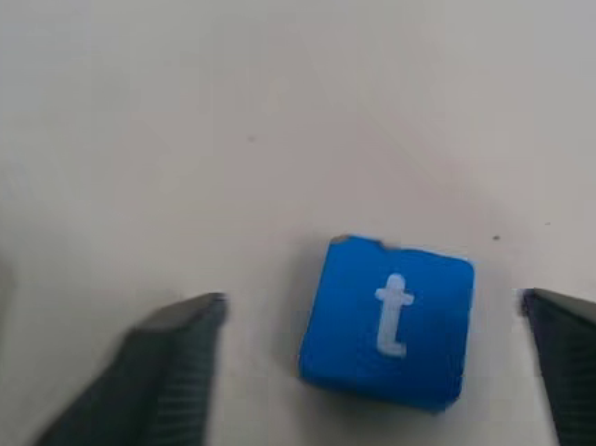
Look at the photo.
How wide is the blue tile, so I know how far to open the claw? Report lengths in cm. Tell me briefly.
The width across the blue tile works out to 3.0 cm.
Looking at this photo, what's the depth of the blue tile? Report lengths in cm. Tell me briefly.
Seen from the camera, the blue tile lies at a depth of 10.6 cm.
